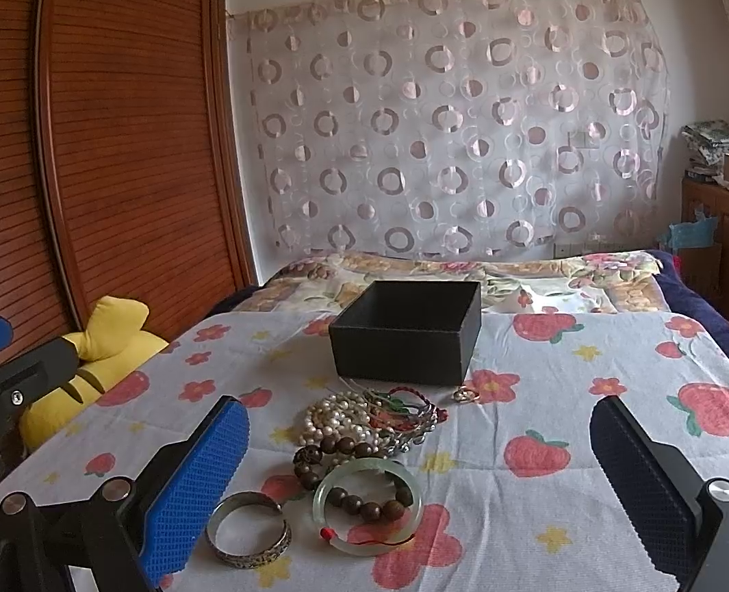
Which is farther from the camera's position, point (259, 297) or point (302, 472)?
point (259, 297)

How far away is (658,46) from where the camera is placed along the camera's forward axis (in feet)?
4.924

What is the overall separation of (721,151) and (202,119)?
227.3cm

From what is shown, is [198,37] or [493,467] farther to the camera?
[198,37]

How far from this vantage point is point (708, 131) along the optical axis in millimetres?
1504

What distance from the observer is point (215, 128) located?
1341mm

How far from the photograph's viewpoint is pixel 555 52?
170.0cm

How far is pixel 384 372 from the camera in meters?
0.398

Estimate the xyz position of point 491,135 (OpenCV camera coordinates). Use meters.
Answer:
(0.632, -0.817, 1.966)

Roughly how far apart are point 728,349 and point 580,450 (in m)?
0.809

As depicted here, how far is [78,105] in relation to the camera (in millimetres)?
775

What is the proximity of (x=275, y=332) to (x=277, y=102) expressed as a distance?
2.040 meters

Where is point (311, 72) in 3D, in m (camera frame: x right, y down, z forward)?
(-0.325, -1.220, 2.081)

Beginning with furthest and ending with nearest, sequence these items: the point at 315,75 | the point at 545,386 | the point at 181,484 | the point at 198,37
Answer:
the point at 315,75 → the point at 198,37 → the point at 545,386 → the point at 181,484

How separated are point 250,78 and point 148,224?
5.014 ft

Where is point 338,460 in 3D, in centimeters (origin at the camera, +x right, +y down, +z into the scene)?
(-2.2, 12.2, 29.7)

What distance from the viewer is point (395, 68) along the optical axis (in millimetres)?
1963

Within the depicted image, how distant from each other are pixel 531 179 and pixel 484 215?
1.044 ft

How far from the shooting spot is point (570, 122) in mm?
1813

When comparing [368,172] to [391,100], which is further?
[368,172]

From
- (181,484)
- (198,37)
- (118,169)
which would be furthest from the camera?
(198,37)

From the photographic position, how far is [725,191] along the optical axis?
51.59 inches

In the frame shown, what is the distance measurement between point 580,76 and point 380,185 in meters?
1.210
